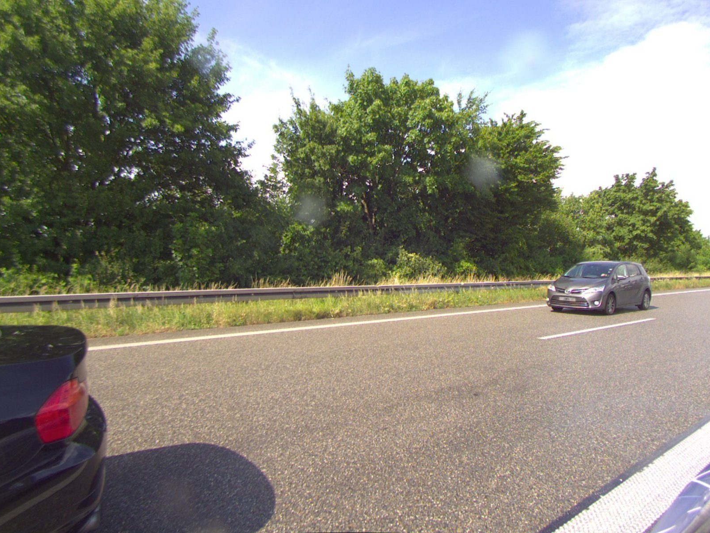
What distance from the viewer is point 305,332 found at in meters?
9.12

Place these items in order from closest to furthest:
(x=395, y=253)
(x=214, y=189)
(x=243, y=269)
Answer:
1. (x=243, y=269)
2. (x=214, y=189)
3. (x=395, y=253)

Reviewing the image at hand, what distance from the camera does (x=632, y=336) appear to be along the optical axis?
892 centimetres

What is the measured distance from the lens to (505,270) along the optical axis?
2229cm

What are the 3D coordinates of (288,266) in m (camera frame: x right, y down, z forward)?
(-2.38, -0.01, 15.68)

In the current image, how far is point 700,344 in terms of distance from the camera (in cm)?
813

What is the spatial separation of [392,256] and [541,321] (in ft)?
28.2

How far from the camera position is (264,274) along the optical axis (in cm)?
1515

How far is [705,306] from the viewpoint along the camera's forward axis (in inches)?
613

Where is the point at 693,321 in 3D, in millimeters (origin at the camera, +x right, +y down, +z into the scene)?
(8659, 1358, 11335)

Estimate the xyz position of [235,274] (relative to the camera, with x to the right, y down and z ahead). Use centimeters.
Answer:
(-370, 25, 1370)

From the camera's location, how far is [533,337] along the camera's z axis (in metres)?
8.64

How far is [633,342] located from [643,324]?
9.67 ft

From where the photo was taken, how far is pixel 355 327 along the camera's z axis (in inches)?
386

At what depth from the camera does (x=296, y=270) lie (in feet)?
51.3

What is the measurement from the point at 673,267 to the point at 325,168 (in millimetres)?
33286

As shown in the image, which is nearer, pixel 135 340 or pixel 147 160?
pixel 135 340

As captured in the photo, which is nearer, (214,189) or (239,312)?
(239,312)

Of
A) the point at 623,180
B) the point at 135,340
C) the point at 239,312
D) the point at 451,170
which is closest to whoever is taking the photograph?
the point at 135,340

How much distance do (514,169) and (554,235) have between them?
23.1 ft

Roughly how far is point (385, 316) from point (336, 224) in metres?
6.58

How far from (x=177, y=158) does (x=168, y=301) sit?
5.22m

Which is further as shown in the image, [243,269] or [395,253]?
[395,253]
